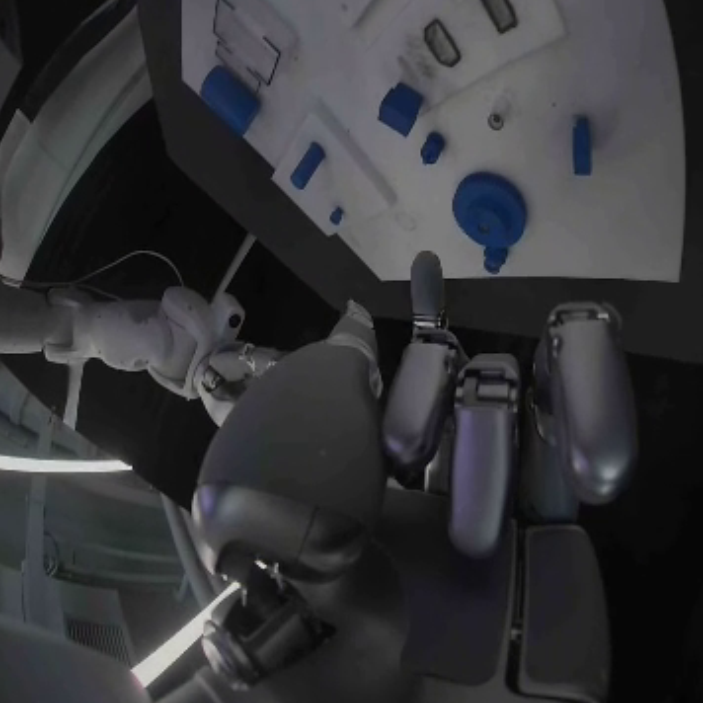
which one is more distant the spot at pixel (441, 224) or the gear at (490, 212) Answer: spot at pixel (441, 224)
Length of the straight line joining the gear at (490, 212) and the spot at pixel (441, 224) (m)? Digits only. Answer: 0.083
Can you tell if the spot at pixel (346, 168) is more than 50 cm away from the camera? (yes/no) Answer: No.
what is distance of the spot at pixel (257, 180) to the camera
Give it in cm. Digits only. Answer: 41.0
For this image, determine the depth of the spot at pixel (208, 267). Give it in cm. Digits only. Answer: 140.2
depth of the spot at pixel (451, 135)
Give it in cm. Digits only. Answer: 16.2
